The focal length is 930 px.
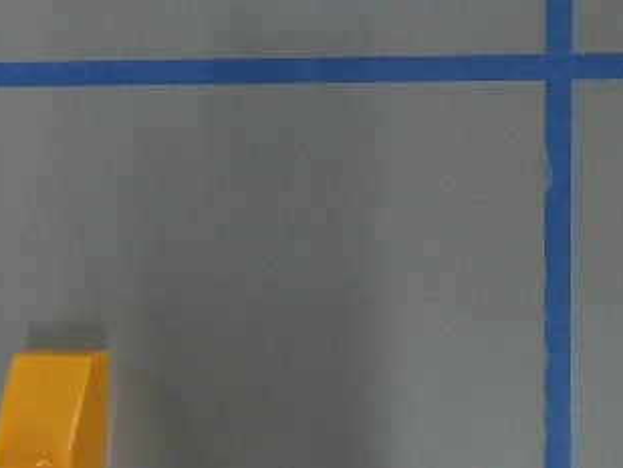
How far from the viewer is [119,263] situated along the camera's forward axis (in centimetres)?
37.6

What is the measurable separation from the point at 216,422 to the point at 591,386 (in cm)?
14.6

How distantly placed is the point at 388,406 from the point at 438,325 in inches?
1.46

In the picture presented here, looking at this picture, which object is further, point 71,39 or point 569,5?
point 71,39

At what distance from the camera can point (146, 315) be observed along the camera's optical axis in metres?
0.375

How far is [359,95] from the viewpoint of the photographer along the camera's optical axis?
0.362 meters

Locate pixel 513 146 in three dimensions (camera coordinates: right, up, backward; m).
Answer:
(0.077, 0.034, -0.355)

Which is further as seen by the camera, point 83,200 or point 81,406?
point 83,200

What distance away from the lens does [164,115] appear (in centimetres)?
37.3

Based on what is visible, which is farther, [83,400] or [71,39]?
[71,39]

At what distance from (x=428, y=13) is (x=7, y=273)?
0.650ft

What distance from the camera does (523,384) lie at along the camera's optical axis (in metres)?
0.356

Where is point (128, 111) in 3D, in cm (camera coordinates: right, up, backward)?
(-7.3, 4.9, -37.5)

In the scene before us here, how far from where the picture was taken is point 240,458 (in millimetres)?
371

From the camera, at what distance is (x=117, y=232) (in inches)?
14.81

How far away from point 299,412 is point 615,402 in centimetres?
12.1

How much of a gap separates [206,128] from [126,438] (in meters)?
0.128

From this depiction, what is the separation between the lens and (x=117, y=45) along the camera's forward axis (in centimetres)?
37.5

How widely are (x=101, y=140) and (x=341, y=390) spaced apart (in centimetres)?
13.8

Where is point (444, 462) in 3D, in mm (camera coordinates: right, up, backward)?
(51, -88, -360)

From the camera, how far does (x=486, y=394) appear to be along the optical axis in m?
0.358
